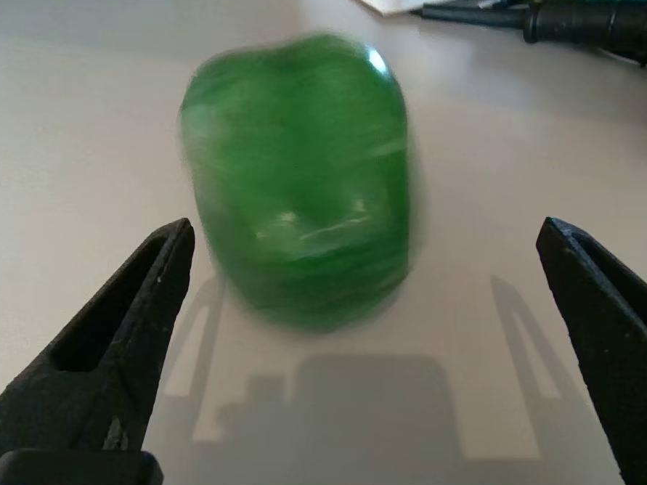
camera-nearest of point (64, 420) and point (169, 168): point (64, 420)
greater camera distance (point (253, 319), point (47, 400)): point (253, 319)
point (76, 292) distance from lens (cm): 20.0
measured distance point (64, 420) to point (174, 158) (cm): 19.4
lens-to-point (38, 261) distance (cm): 20.7
line length point (253, 319) to point (47, 400) (cm): 12.2
